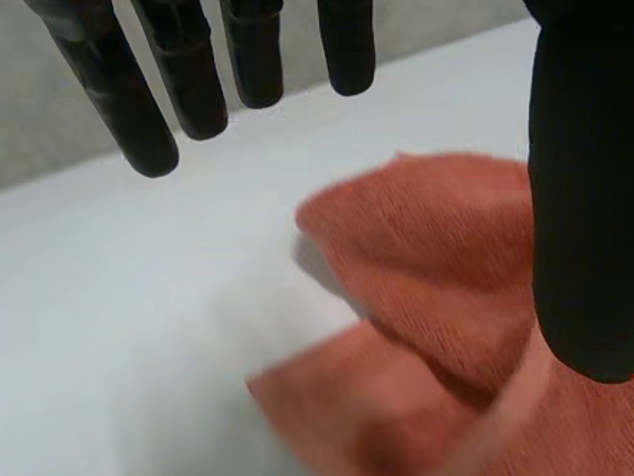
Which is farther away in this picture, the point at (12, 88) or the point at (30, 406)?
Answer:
Probably the point at (12, 88).
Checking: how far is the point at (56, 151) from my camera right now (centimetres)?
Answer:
Estimated at 68.7cm.
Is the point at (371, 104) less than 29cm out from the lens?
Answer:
No.
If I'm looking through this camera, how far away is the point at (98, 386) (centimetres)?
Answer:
Its depth is about 32.9cm.
